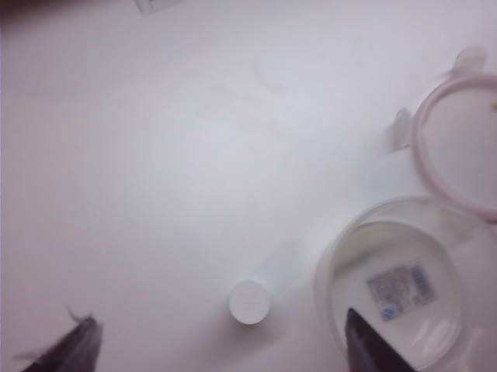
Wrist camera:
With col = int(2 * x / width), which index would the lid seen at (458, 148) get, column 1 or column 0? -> column 1
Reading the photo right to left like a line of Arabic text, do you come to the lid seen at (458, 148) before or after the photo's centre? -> before
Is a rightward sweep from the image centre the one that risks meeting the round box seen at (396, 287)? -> yes
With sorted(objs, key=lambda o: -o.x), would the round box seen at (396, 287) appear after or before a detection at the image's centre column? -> before
